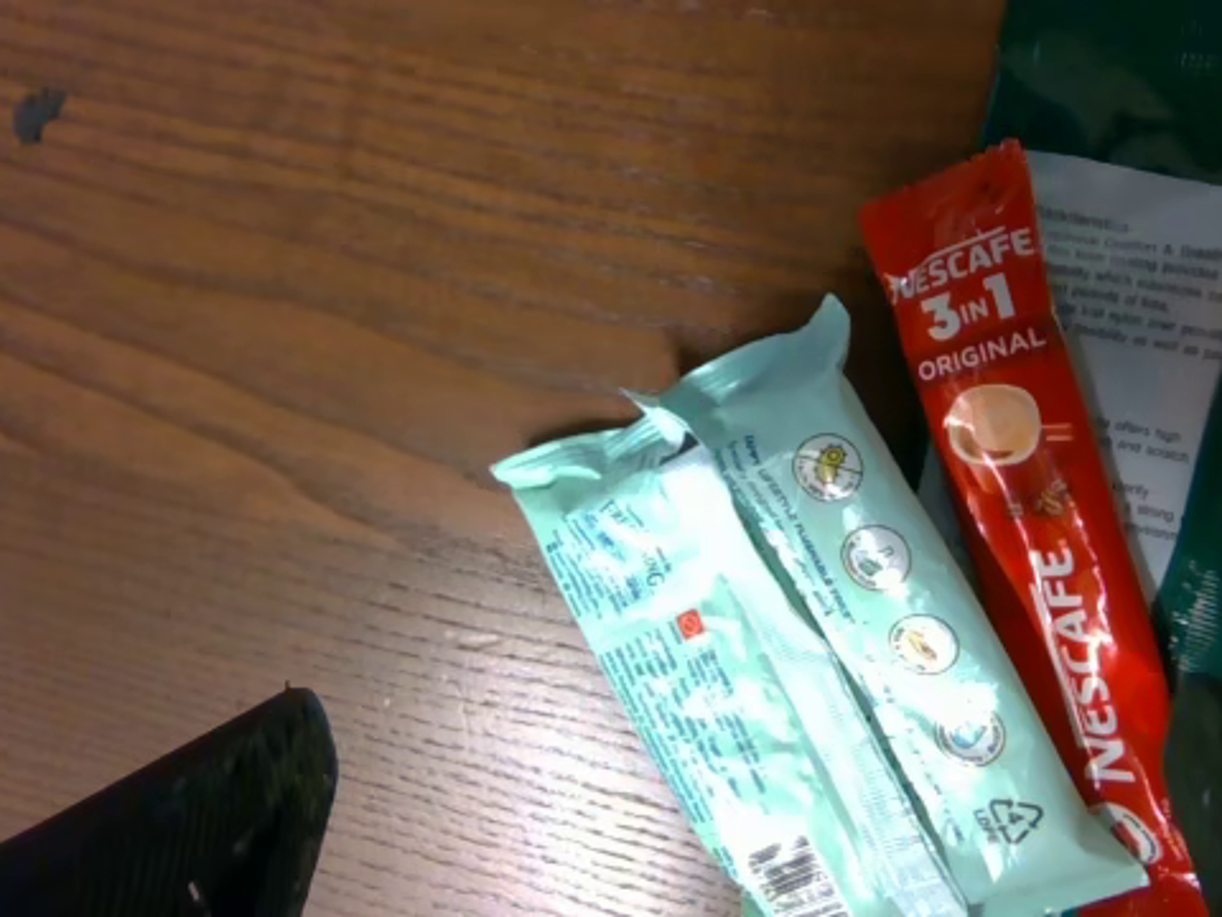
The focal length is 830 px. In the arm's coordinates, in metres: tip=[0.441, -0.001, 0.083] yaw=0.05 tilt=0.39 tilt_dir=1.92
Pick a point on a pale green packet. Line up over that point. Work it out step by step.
Pale green packet: at (716, 658)
Spot straight below the gripper: (775, 616)
Offset right in the picture ~ -0.011 m
Offset up in the picture ~ -0.009 m
Picture right, in the arm's axes = (cos(yaw), sin(yaw)) = (cos(0.05), sin(0.05)) = (0.999, 0.050)
Picture up, in the arm's axes = (-sin(yaw), cos(yaw)) = (-0.050, 0.999)
Move = offset right * picture right + offset up * picture up = -0.011 * (0.999, 0.050) + (-0.009) * (-0.050, 0.999) = (-0.011, -0.010) m
New position = tip + move = (0.441, -0.001) + (-0.011, -0.010) = (0.430, -0.011) m
Distance to move = sqrt((-0.011)**2 + (-0.010)**2) = 0.015 m
Lined up before the move (within 0.02 m)? 0.015 < 0.02, so yes
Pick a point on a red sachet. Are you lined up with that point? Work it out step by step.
Red sachet: at (953, 240)
Spot straight below the gripper: (775, 616)
Offset right in the picture ~ 0.034 m
Offset up in the picture ~ 0.072 m
Picture right, in the arm's axes = (cos(yaw), sin(yaw)) = (cos(0.05), sin(0.05)) = (0.999, 0.050)
Picture up, in the arm's axes = (-sin(yaw), cos(yaw)) = (-0.050, 0.999)
Move = offset right * picture right + offset up * picture up = 0.034 * (0.999, 0.050) + 0.072 * (-0.050, 0.999) = (0.030, 0.074) m
New position = tip + move = (0.441, -0.001) + (0.030, 0.074) = (0.471, 0.073) m
Distance to move = sqrt(0.030**2 + 0.074**2) = 0.080 m
Lined up (within 0.02 m)? 0.080 >= 0.02, so no
